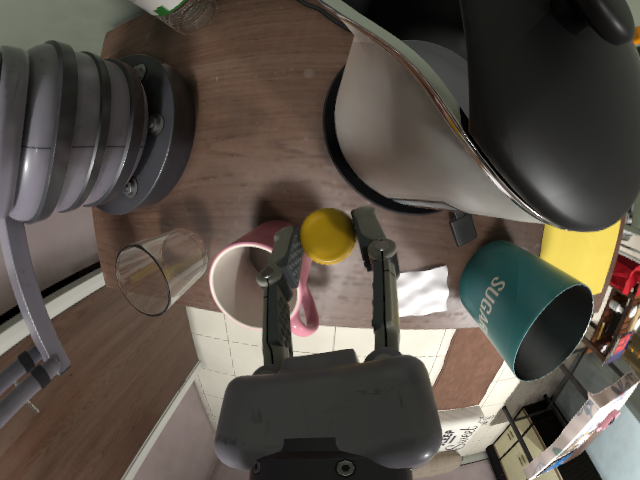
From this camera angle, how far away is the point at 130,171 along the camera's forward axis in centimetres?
19.6

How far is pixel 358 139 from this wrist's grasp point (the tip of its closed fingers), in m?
0.062

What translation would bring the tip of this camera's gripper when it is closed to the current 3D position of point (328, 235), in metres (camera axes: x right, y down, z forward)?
(0.001, -0.005, 0.005)

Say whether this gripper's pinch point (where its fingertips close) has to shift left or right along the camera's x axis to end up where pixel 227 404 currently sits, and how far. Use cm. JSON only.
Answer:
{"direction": "left", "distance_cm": 2.7}

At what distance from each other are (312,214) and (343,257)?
1.11 inches

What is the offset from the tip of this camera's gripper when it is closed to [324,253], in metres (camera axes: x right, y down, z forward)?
(-0.001, 0.005, 0.006)

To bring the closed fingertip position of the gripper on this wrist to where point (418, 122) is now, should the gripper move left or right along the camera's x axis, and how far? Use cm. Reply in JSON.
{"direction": "right", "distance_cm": 2.4}

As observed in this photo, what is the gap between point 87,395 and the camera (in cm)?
50.4

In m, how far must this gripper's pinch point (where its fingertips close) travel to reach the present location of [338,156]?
0.134

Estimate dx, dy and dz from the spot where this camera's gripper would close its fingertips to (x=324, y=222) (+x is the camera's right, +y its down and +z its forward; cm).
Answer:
(-0.1, -1.2, 0.5)

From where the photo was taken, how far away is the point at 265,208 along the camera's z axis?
273mm

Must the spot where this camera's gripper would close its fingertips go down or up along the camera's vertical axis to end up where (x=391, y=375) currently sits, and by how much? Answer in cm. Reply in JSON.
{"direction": "down", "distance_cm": 2.7}

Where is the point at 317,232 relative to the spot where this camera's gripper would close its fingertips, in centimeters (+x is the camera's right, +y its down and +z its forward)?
(-0.5, -0.6, 0.6)

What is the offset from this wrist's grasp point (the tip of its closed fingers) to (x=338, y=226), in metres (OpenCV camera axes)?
(0.006, -0.009, 0.004)

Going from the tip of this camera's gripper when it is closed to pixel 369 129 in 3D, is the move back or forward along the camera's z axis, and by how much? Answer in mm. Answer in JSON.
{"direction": "back", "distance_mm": 23}

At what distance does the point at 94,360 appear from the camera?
0.583 m

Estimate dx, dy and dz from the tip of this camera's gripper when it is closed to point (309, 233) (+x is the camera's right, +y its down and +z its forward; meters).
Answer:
(-0.009, -0.006, 0.007)

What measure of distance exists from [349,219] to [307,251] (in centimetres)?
2.8

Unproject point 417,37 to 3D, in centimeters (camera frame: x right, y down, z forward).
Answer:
(8.2, -17.0, 15.4)

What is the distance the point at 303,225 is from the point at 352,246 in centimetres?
2.8
